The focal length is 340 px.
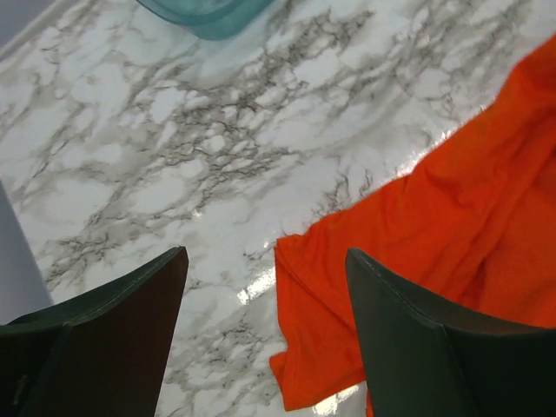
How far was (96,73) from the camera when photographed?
19.31 inches

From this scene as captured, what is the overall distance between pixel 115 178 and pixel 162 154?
7.2 cm

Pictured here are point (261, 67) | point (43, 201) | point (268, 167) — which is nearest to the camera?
point (268, 167)

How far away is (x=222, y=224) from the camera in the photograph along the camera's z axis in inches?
16.13

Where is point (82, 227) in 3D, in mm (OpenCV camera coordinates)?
(-263, 19, 449)

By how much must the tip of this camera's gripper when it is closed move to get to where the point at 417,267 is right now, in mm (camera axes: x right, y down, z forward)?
(141, 35, 185)

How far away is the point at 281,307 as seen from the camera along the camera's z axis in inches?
14.57

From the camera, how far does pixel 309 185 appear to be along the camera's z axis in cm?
39.7

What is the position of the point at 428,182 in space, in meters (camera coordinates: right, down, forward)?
(0.153, -0.031, 0.349)

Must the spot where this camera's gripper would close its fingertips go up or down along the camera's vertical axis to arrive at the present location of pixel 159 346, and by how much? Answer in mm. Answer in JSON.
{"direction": "down", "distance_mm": 28}

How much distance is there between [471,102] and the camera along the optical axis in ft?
1.24

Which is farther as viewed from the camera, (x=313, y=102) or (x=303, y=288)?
(x=313, y=102)

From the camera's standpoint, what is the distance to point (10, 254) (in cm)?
46.0

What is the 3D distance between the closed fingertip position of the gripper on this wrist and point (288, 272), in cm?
22.8

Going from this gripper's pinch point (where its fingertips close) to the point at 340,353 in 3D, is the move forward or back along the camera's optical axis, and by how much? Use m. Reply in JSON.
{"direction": "forward", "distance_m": 0.191}

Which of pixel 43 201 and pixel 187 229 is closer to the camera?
pixel 187 229

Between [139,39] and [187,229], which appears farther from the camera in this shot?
[139,39]

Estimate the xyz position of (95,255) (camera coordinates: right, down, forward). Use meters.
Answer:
(-0.240, 0.056, 0.437)

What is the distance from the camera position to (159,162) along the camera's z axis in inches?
17.42

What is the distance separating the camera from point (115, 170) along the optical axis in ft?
1.49

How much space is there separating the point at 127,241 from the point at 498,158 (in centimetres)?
43.0

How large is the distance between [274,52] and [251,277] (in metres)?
0.29

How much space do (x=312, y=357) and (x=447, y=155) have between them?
9.77 inches

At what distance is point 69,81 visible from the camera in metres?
0.50

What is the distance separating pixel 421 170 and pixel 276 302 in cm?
21.1

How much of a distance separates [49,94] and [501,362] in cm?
62.2

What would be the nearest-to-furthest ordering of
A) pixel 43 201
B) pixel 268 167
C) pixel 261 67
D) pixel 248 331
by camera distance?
pixel 248 331, pixel 268 167, pixel 261 67, pixel 43 201
